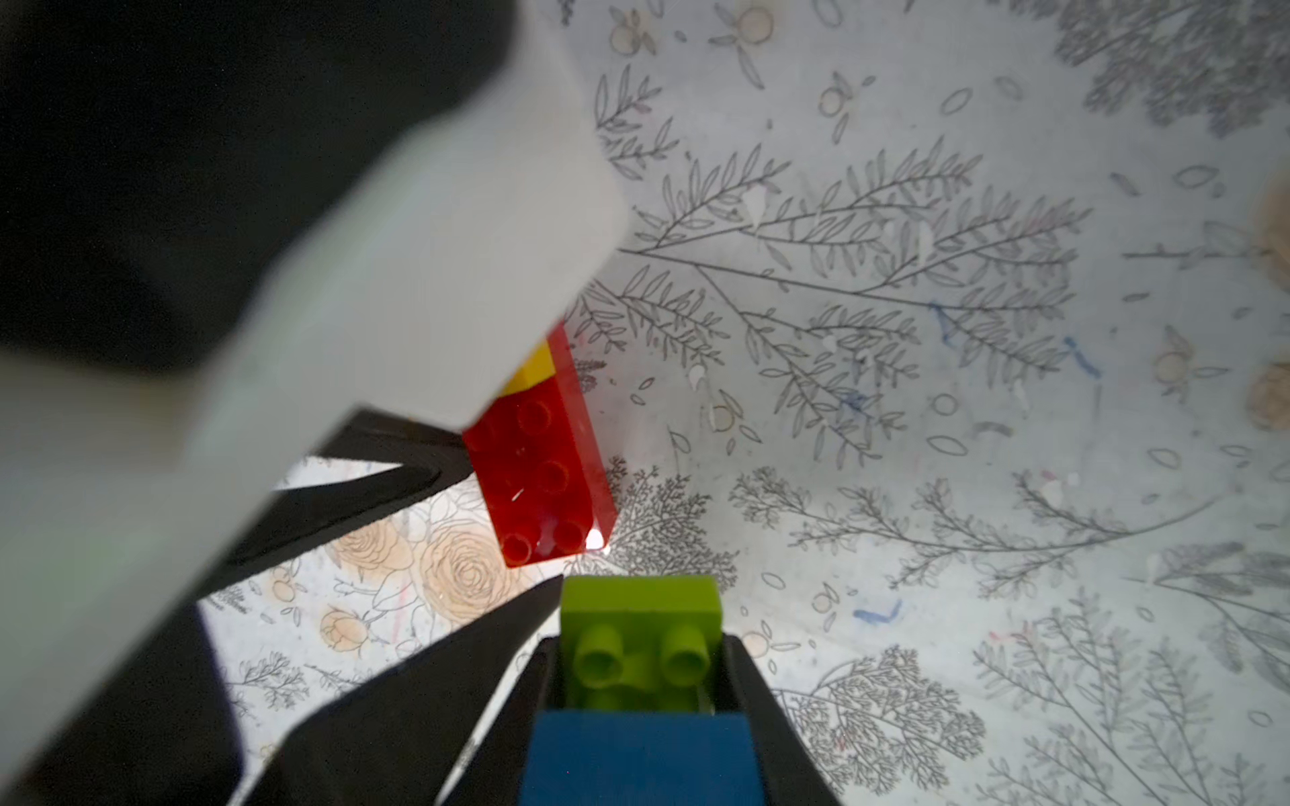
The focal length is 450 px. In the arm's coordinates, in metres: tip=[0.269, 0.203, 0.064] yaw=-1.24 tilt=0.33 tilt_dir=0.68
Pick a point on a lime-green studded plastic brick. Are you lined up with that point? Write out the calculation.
Lime-green studded plastic brick: at (638, 625)
Going straight down, the gripper lands at: (641, 660)
Error right in the picture ≈ 0.000 m
Error up in the picture ≈ 0.013 m
Picture right, in the arm's axes = (cos(yaw), sin(yaw)) = (cos(-1.24), sin(-1.24)) = (0.325, -0.946)
Picture up, in the arm's axes = (-sin(yaw), cos(yaw)) = (0.946, 0.325)
Move = error right × picture right + error up × picture up = 0.000 × (0.325, -0.946) + 0.013 × (0.946, 0.325) = (0.012, 0.004) m
Goal = tip + move = (0.269, 0.203) + (0.012, 0.004) = (0.281, 0.207) m
Distance to move = √(0.012² + 0.004²) = 0.013 m
Lined up (within 0.02 m)? 0.013 < 0.02, so yes
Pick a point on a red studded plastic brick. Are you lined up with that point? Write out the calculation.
Red studded plastic brick: at (531, 443)
Going straight down, the gripper lands at: (641, 660)
Error right in the picture ≈ -0.032 m
Error up in the picture ≈ 0.037 m
Picture right, in the arm's axes = (cos(yaw), sin(yaw)) = (cos(-1.24), sin(-1.24)) = (0.325, -0.946)
Picture up, in the arm's axes = (-sin(yaw), cos(yaw)) = (0.946, 0.325)
Move = error right × picture right + error up × picture up = -0.032 × (0.325, -0.946) + 0.037 × (0.946, 0.325) = (0.025, 0.042) m
Goal = tip + move = (0.269, 0.203) + (0.025, 0.042) = (0.294, 0.245) m
Distance to move = √(0.025² + 0.042²) = 0.049 m
Lined up (within 0.02 m)? 0.049 ≥ 0.02, so no
